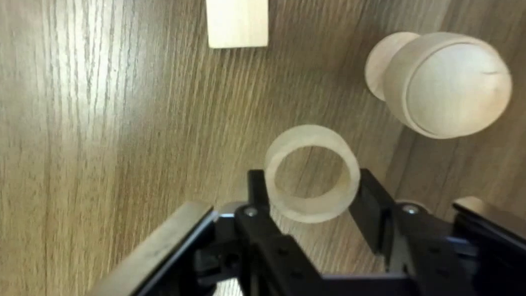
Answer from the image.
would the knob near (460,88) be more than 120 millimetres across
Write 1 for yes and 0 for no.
0
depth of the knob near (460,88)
14.7 centimetres
